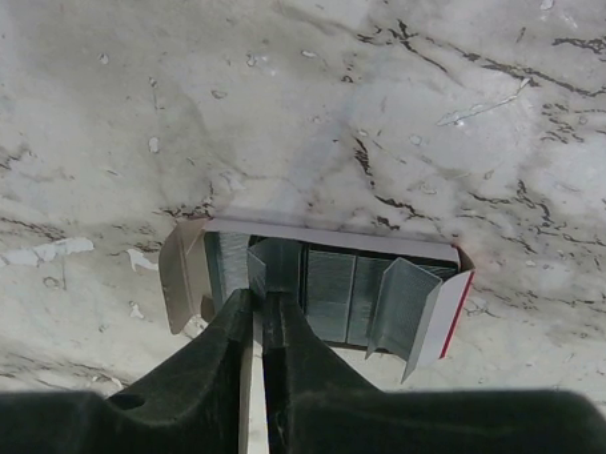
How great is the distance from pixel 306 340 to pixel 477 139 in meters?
0.059

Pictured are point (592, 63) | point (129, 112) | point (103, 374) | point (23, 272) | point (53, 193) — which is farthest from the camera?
point (103, 374)

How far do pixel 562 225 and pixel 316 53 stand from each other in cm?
7.4

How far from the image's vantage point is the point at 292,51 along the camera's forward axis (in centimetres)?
11.2

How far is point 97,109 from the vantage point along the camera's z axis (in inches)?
5.04

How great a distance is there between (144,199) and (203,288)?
33mm

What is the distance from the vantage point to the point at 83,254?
0.163 metres

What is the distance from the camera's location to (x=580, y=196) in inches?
4.93

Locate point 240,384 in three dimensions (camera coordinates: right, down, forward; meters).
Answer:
(-0.012, 0.029, 0.096)

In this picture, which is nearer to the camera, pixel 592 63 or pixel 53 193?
pixel 592 63

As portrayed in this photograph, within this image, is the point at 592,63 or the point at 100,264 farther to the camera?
the point at 100,264

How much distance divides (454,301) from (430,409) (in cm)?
11.6

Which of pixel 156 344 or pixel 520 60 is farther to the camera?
pixel 156 344

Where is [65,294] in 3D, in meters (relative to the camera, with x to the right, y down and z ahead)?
(-0.082, 0.023, 0.177)

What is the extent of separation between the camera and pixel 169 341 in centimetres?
18.6

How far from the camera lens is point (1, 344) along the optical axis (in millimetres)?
204

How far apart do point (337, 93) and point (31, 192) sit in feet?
0.308

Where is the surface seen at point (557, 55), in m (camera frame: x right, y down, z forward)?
(0.050, -0.034, 0.105)

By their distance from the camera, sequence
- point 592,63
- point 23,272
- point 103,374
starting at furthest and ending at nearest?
point 103,374, point 23,272, point 592,63

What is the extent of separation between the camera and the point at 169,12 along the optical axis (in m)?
0.110

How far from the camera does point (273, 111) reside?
0.122 metres

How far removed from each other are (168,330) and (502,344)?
0.110 meters

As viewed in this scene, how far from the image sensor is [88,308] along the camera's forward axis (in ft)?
0.593
